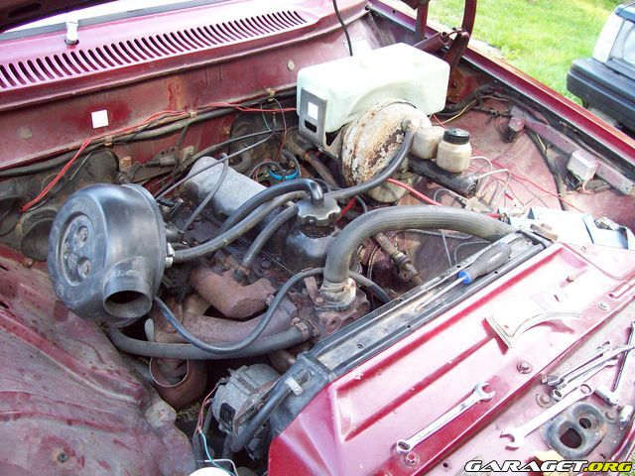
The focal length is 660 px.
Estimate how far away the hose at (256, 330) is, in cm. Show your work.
Edges: (154, 303), (323, 272)
Actual size across the line of sight: about 25.6 cm
Size in the image = sqrt((323 - 154)^2 + (303 - 272)^2) = 172 px
Depth = focal length * actual size / size in the image = 660 * 25.6 / 172 = 98.2 cm
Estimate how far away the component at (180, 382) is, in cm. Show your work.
Edges: (149, 374), (207, 374)
Actual size across the line of sight: about 9.7 cm
Size in the image = 207 - 149 = 58 px
Depth = focal length * actual size / size in the image = 660 * 9.7 / 58 = 110.4 cm
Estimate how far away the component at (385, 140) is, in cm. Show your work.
Edges: (405, 101), (373, 199)
Actual size across the line of sight: about 21.8 cm
Size in the image = sqrt((405 - 373)^2 + (199 - 101)^2) = 103 px
Depth = focal length * actual size / size in the image = 660 * 21.8 / 103 = 139.7 cm
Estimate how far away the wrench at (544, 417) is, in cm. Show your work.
Edges: (508, 440), (593, 391)
Actual size across the line of sight: about 12.2 cm
Size in the image = sqrt((593 - 508)^2 + (440 - 391)^2) = 98 px
Depth = focal length * actual size / size in the image = 660 * 12.2 / 98 = 82.2 cm
